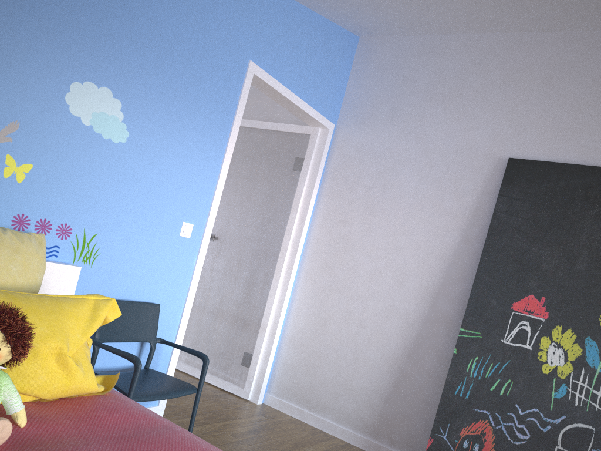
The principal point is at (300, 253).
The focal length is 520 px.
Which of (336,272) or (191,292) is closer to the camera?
(191,292)

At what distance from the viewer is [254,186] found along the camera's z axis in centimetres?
404

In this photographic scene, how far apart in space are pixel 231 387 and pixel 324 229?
1360 millimetres

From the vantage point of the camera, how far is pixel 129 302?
2583 millimetres

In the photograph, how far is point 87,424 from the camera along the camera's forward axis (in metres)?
1.50

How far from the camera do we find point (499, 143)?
3.23m

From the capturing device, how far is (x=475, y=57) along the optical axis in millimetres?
3400

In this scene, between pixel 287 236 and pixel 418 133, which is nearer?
pixel 418 133

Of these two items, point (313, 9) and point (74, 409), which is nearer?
point (74, 409)

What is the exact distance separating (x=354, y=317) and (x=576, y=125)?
1794mm

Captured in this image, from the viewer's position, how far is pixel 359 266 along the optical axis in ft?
11.8

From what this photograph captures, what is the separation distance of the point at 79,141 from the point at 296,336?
2.10m

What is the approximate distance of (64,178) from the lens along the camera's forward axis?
87.8 inches

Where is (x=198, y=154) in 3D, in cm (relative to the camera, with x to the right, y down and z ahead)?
(-56, -54, 282)

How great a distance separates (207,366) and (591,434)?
1.95m

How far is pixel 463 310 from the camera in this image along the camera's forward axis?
319cm

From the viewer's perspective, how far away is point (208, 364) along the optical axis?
259 centimetres

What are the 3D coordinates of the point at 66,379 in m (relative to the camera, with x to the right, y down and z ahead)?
(-0.71, 0.38, 1.57)

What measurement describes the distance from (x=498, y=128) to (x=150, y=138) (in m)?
2.11

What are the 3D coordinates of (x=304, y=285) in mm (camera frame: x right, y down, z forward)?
(32, 228, 3823)

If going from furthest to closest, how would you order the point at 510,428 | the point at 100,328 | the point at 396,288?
the point at 396,288, the point at 510,428, the point at 100,328

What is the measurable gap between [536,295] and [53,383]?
8.05 feet

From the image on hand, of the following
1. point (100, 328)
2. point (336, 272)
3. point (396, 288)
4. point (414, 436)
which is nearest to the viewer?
point (100, 328)
